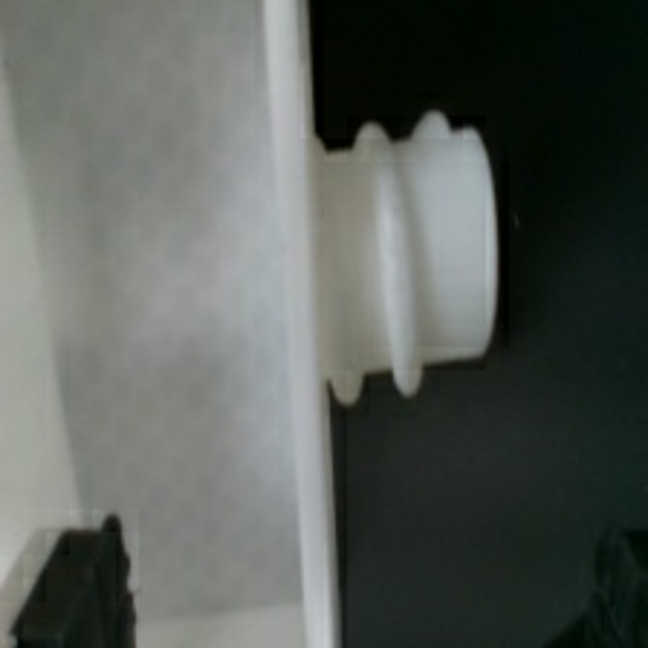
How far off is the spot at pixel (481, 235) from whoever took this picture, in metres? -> 0.069
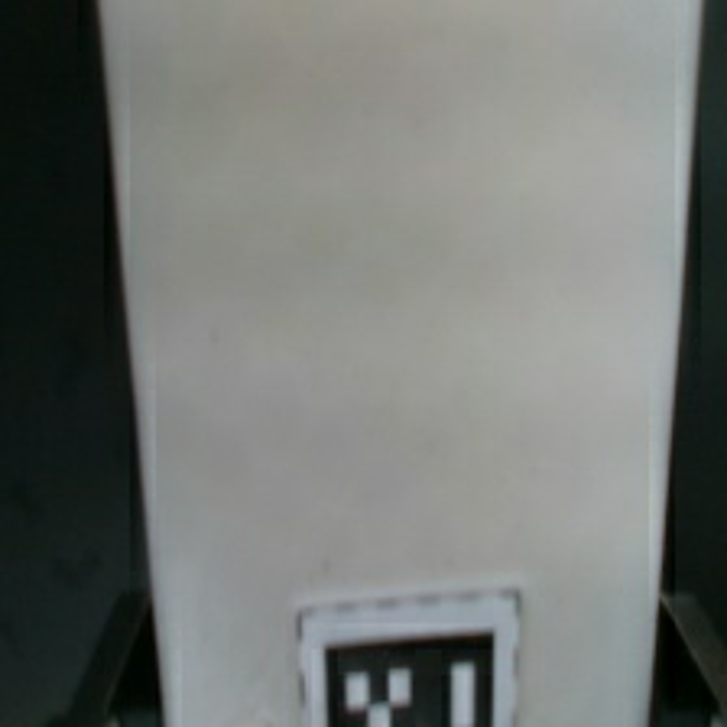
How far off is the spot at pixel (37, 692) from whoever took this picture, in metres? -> 0.242
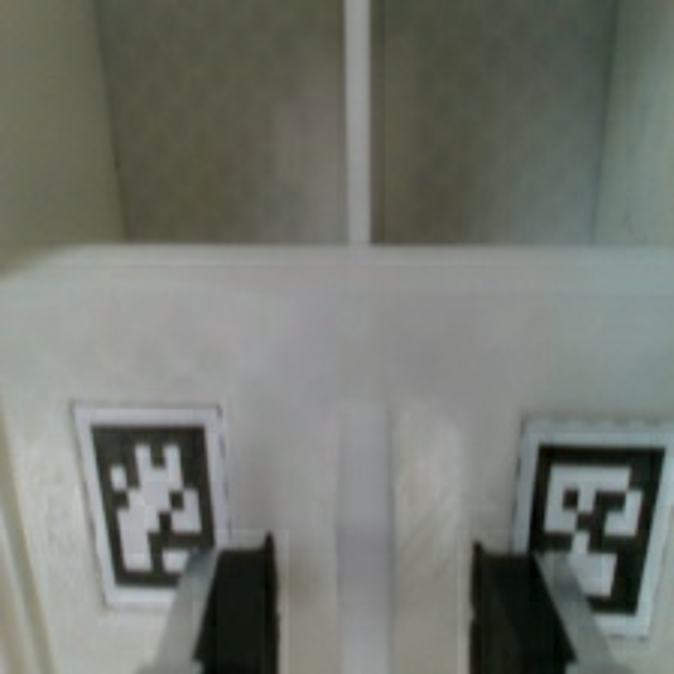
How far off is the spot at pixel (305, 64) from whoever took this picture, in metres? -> 0.116
